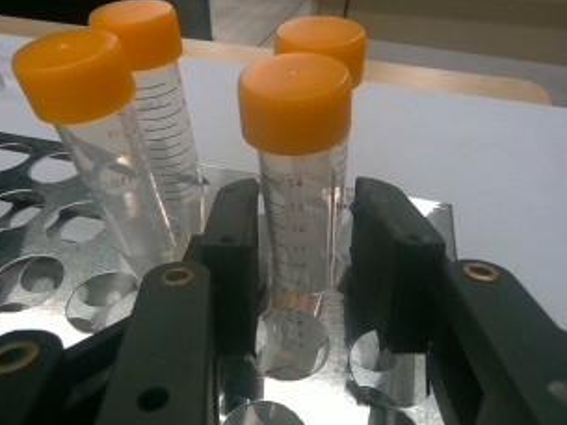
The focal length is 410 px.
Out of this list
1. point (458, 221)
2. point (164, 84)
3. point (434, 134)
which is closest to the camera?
point (164, 84)

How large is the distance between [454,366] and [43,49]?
0.10 metres

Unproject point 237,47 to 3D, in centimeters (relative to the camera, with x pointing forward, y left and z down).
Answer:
(47.8, 5.5, -19.5)

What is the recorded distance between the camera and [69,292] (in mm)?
102

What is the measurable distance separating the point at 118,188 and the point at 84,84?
0.03 m

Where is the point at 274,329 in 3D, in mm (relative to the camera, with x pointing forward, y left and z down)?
(89, 2, 26)

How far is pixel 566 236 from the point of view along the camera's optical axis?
0.742ft

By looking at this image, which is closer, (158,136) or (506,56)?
(158,136)

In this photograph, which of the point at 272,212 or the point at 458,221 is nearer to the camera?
the point at 272,212

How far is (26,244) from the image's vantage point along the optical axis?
4.45 inches

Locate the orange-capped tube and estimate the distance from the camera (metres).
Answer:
(298,169), 0.077 metres

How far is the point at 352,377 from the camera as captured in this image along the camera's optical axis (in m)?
0.09

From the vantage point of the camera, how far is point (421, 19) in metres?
1.35

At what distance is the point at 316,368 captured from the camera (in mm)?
88

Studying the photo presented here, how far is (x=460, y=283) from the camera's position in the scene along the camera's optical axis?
0.07 metres

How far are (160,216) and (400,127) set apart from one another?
0.25 metres

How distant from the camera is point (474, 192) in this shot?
25.4cm

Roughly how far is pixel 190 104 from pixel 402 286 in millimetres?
289
